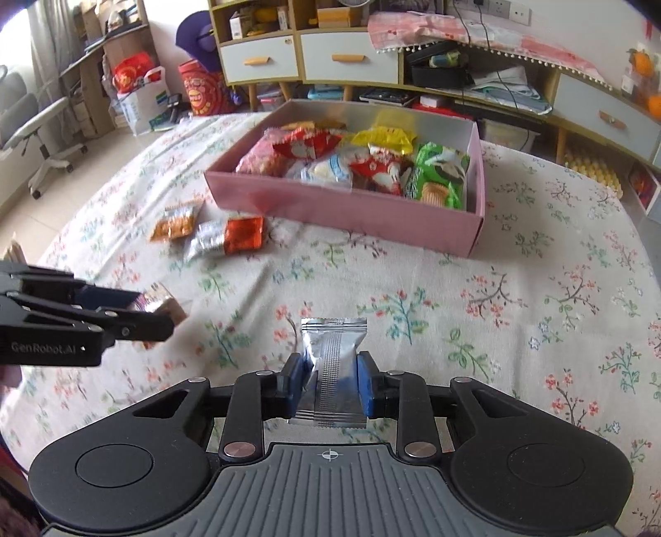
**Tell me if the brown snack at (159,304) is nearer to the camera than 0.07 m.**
Nope.

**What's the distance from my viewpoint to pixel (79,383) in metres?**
0.183 m.

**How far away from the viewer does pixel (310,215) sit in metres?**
0.262 m.

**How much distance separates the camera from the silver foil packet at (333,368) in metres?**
0.127 m.

